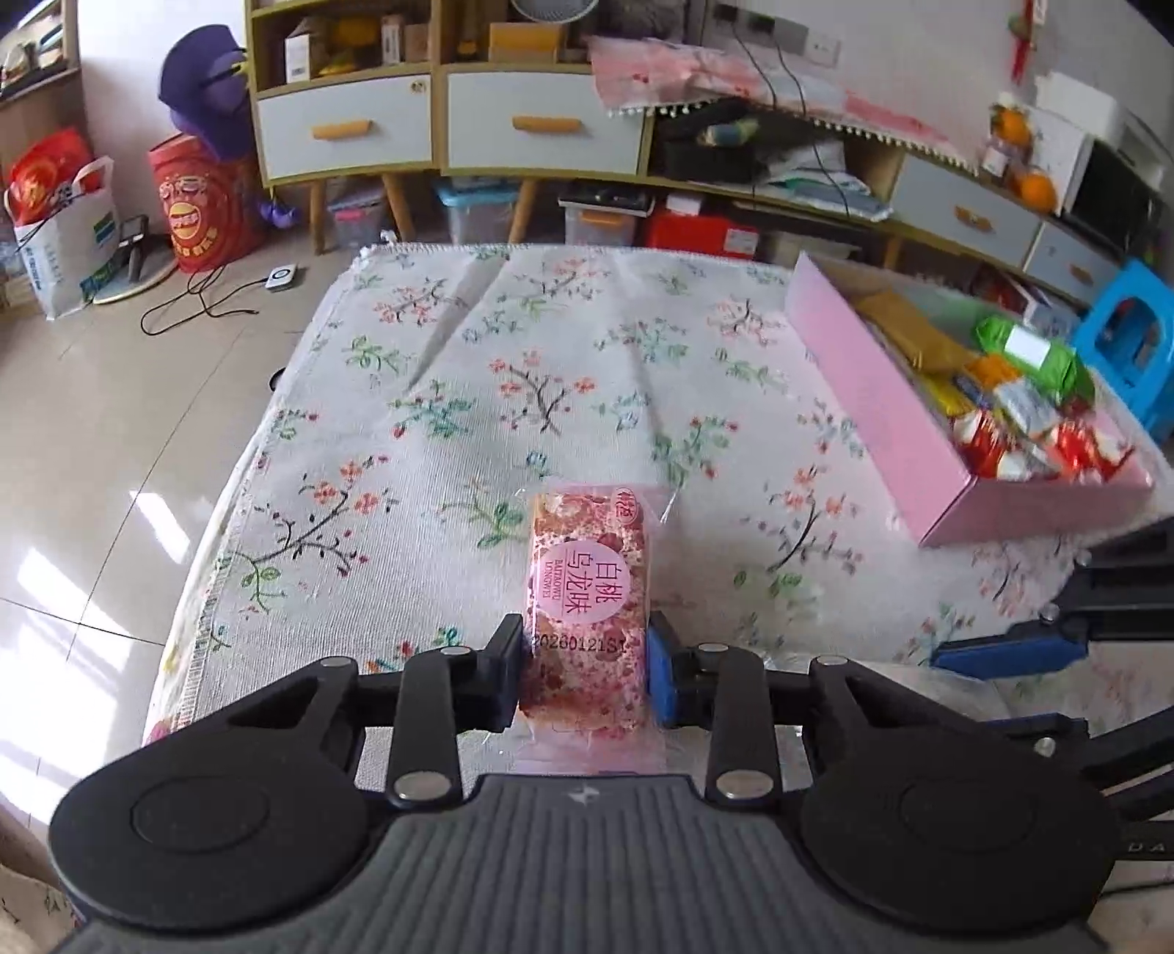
<question>I'm about to grab the pink snack packet at (589, 588). How wide is it (cm)? Just the number.</question>
<answer>3.0</answer>
<question>Tell me the actual length of the pink snack packet at (589, 588). (Unit: cm) Just the number.</question>
<answer>6.6</answer>
<question>How far off is the pink box at (881, 412) from whoever took this picture (cm)? Just the number.</question>
<answer>23.9</answer>
<question>How far do you reckon the floral tablecloth at (470, 412) is from the pink snack packet at (589, 588) (cm)? Just the number.</question>
<answer>12.9</answer>
